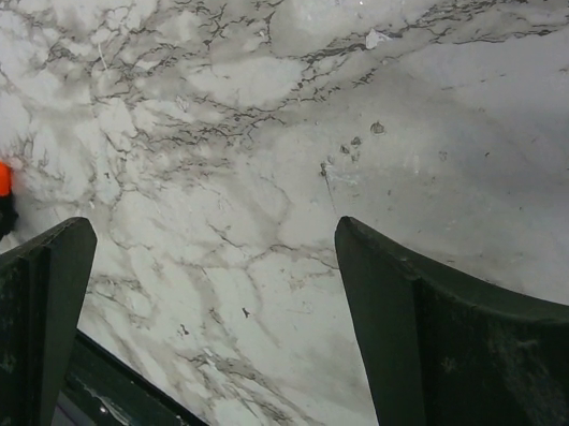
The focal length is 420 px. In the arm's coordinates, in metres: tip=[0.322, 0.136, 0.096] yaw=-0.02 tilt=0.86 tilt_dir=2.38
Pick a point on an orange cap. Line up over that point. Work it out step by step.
Orange cap: pixel (0, 173)
Going straight down, the gripper lands at: (325, 168)
Gap right in the picture ≈ -0.390 m
Gap up in the picture ≈ -0.082 m
Picture right, in the arm's axes = (cos(yaw), sin(yaw)) = (cos(-0.02), sin(-0.02)) = (1.000, -0.020)
Picture up, in the arm's axes = (-sin(yaw), cos(yaw)) = (0.020, 1.000)
Move = gap right × picture right + gap up × picture up = -0.390 × (1.000, -0.020) + (-0.082) × (0.020, 1.000) = (-0.392, -0.074) m
Goal = tip + move = (0.322, 0.136) + (-0.392, -0.074) = (-0.070, 0.062) m
Length of the move = √((-0.392)² + (-0.074)²) = 0.399 m
Already lined up (within 0.02 m)? 0.399 ≥ 0.02, so no
